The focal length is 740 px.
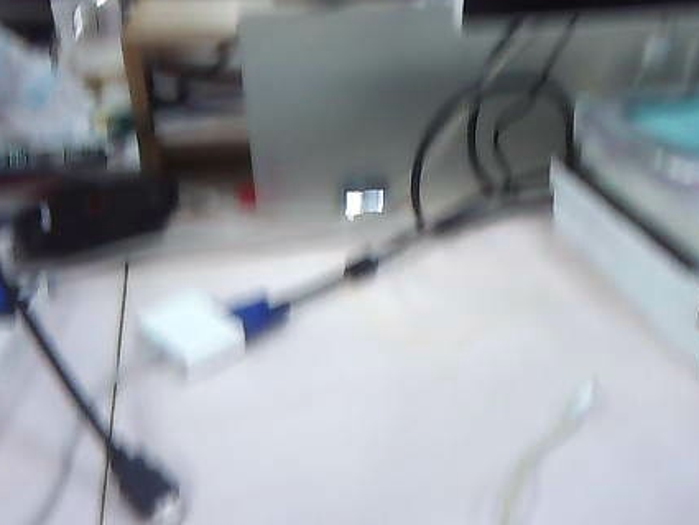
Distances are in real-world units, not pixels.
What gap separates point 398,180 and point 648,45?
0.706 feet

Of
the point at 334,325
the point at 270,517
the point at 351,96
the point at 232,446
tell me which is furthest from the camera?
the point at 351,96

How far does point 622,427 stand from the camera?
36.9cm

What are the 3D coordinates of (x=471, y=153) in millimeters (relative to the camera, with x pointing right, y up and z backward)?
(96, 86, -581)

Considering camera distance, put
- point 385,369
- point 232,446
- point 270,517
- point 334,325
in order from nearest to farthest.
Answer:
point 270,517
point 232,446
point 385,369
point 334,325

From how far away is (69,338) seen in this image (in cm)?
46.2

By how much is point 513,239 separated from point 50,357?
0.323 m

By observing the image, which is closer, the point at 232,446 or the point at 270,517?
the point at 270,517

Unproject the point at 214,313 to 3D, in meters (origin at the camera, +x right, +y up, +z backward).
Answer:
(-0.080, -0.031, -0.457)

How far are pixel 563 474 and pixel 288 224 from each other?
0.309 m

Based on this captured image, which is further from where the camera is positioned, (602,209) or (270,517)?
(602,209)

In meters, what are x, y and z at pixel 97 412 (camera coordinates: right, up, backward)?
(-0.129, -0.077, -0.401)

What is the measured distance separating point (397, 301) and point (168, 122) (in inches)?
9.96

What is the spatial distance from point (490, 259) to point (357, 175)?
132 mm

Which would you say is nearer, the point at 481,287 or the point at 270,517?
the point at 270,517

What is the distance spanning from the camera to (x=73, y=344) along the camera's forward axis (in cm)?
45.6

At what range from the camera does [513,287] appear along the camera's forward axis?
1.614 ft

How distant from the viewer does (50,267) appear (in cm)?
53.3

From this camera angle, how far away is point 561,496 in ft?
1.091

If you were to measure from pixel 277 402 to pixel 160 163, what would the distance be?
0.934ft

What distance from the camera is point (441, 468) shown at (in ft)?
1.154

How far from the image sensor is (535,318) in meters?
0.459

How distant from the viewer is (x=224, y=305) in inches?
19.17
